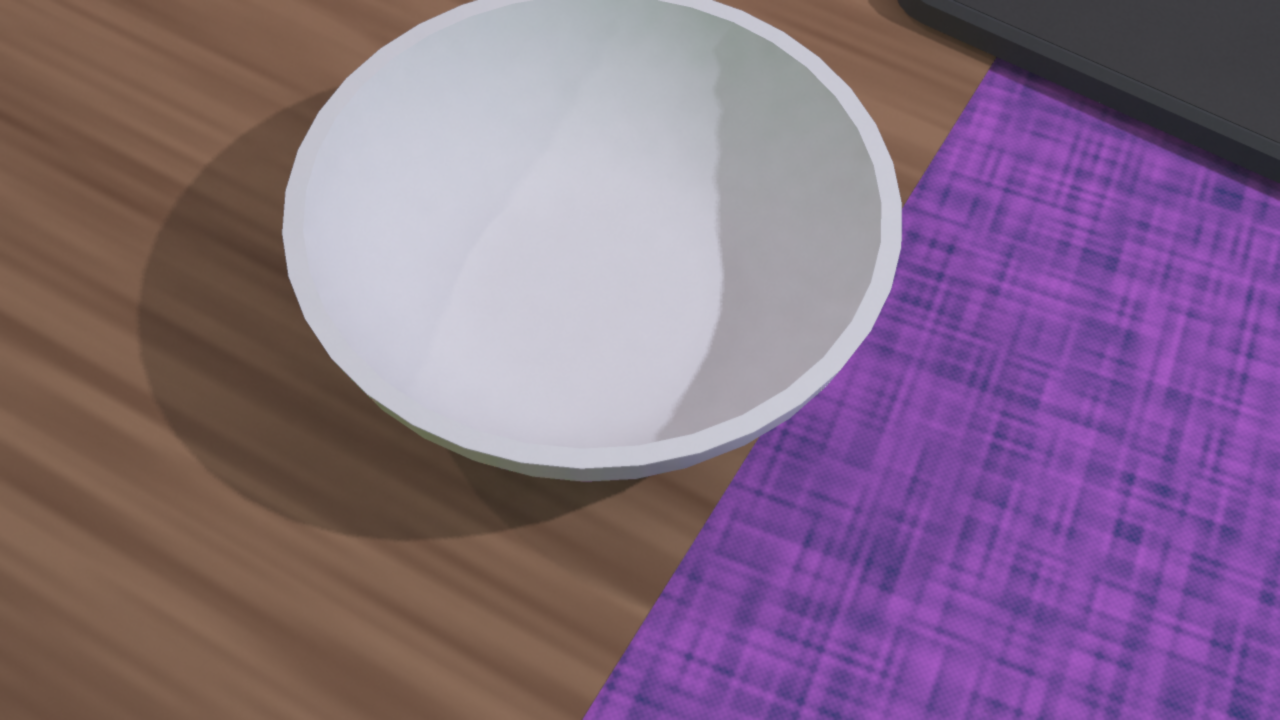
The estimated distance from the bowl at column 592, row 232 to the spot at pixel column 521, row 133 is 0.9 inches.
Going straight from the spot at pixel column 981, row 0 to the spot at pixel column 698, row 44 covers 2.4 inches.
The spot at pixel column 981, row 0 is at a depth of 10.7 inches.
From where the picture was taken, the bowl at column 592, row 232 is about 9.7 inches away.
Of the spot at pixel column 416, row 11 and the spot at pixel column 642, row 439, the one with the larger depth is the spot at pixel column 416, row 11.
The distance between the lens and the spot at pixel column 521, row 133 is 9.9 inches.
